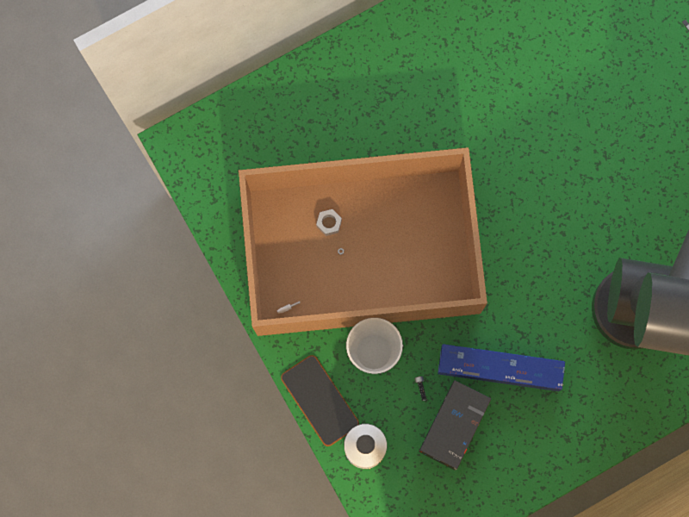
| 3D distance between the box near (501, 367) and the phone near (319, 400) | 0.31 m |
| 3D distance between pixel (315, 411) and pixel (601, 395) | 0.48 m |
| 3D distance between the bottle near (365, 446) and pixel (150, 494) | 0.89 m |
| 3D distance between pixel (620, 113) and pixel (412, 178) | 0.38 m |
